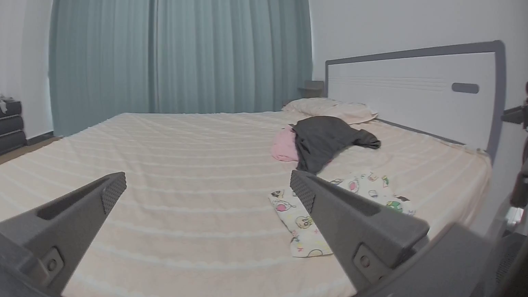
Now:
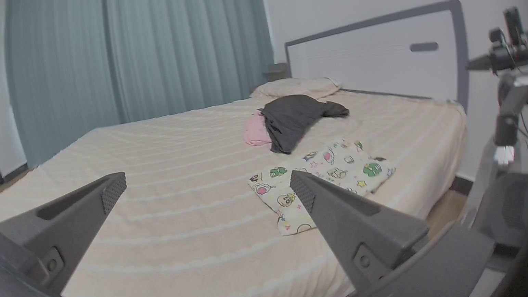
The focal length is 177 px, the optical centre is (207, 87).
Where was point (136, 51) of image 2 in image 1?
[177, 46]
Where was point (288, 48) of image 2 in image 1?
[328, 66]
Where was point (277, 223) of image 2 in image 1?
[289, 243]
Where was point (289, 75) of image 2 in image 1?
[325, 95]
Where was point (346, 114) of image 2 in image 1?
[377, 146]
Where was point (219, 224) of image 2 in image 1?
[233, 231]
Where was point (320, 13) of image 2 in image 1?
[367, 35]
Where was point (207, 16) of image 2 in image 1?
[251, 22]
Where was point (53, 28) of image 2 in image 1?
[100, 12]
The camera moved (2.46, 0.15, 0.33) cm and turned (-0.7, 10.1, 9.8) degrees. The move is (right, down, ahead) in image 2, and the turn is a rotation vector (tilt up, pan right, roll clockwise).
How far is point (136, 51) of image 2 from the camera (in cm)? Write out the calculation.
In image 1: (177, 46)
Lens distortion: small
With the camera's turn undone = (177, 46) rotated by (0.7, -10.1, -9.8) degrees = (136, 50)
Shift in y = 50 − 51 = -1 px, too small to triangulate
Depth ≈ 170.1 cm
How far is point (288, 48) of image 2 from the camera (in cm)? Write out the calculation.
In image 1: (328, 66)
Lens distortion: too large to triangulate
Depth ≈ 162.9 cm
